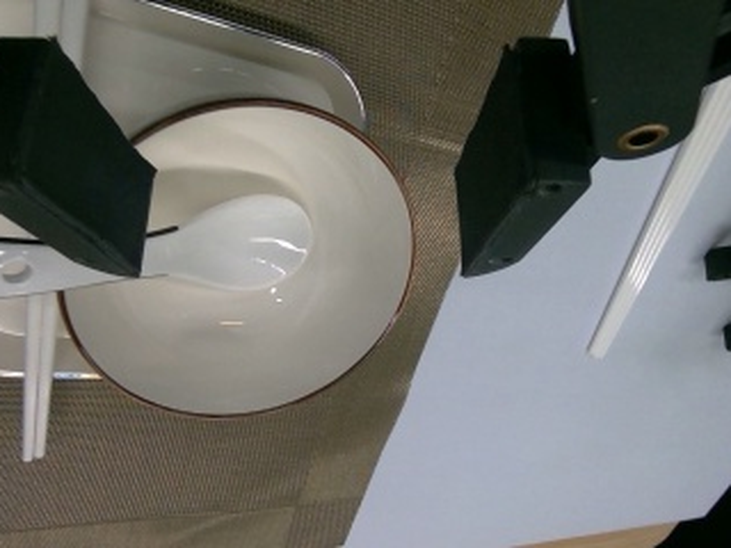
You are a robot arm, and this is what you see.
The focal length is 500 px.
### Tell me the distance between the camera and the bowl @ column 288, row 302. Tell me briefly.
Roughly 8.3 in from the viewpoint.

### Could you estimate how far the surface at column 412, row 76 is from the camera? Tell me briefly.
8.6 in from the camera.

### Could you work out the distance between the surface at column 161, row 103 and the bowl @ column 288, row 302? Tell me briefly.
Roughly 3.6 in in a straight line.

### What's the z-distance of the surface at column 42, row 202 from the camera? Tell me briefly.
Maybe 2.7 in.

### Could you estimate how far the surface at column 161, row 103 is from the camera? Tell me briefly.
Depth: 7.2 in.

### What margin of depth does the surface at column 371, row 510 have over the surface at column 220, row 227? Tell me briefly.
6.9 in, approximately.

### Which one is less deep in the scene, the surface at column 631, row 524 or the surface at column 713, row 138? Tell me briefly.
the surface at column 713, row 138

